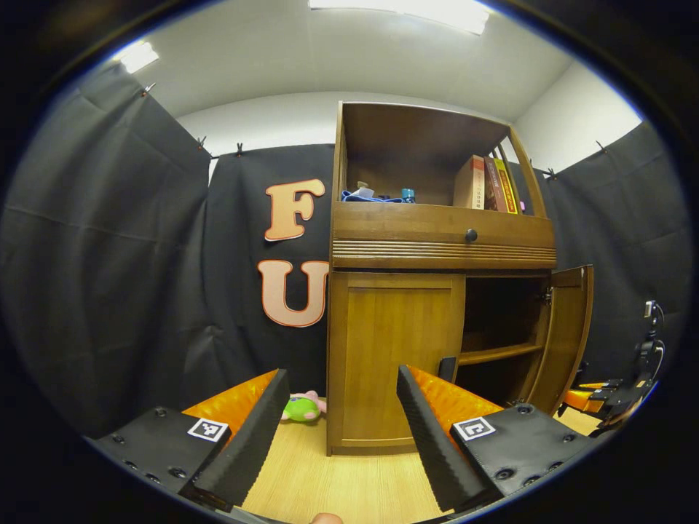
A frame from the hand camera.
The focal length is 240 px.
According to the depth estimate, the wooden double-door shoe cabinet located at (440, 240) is 46 cm from the camera.
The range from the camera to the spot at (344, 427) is 41 cm.
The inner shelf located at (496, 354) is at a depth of 46 cm.
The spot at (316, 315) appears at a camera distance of 92 cm.
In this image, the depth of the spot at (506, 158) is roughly 64 cm.
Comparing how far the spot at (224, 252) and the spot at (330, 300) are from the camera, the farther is the spot at (224, 252).
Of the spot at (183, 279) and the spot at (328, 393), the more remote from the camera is the spot at (183, 279).
